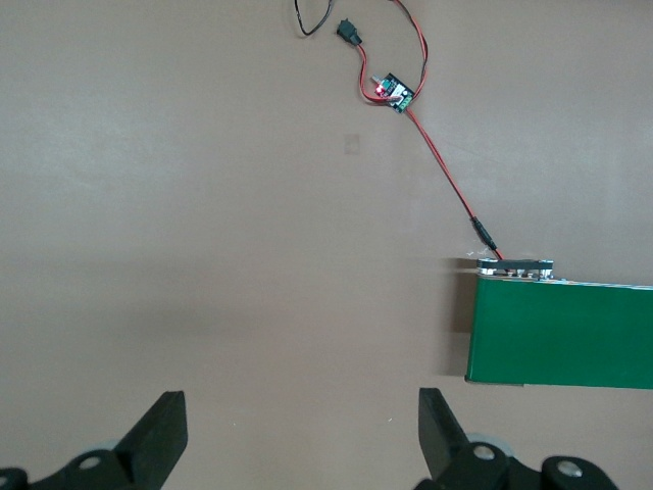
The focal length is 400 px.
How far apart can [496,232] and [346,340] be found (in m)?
0.284

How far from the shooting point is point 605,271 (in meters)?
0.616

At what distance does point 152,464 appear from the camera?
0.401 ft

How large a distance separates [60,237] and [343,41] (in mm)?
504

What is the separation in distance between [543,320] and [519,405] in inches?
7.09

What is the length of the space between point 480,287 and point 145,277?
1.604ft

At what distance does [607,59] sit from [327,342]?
0.593 metres

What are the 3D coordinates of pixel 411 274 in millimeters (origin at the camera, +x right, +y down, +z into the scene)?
(126, 38, 607)

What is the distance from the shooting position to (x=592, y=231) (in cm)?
60.7

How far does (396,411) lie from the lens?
63.4 centimetres

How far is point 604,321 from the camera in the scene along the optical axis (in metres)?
0.551

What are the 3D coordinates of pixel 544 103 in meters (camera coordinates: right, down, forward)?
(0.318, -0.216, 0.581)

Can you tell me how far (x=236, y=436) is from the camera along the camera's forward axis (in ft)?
2.066

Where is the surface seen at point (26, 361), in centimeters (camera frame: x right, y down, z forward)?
(-46.8, 17.3, 60.3)

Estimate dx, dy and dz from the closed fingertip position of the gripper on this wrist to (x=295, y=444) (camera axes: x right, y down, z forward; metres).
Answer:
(-0.045, 0.253, 0.471)

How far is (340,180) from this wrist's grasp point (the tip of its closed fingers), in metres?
0.454

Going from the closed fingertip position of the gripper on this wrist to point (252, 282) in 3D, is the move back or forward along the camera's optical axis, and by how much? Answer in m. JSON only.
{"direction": "forward", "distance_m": 0.436}

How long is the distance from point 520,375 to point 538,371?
0.025 meters

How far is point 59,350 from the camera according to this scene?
0.603 metres

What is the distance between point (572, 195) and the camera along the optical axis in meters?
0.600

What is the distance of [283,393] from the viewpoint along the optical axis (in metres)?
0.624

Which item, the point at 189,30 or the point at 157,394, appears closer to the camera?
the point at 189,30

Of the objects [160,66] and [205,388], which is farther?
[205,388]

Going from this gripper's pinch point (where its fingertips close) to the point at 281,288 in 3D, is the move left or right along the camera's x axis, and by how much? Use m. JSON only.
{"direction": "left", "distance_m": 0.064}
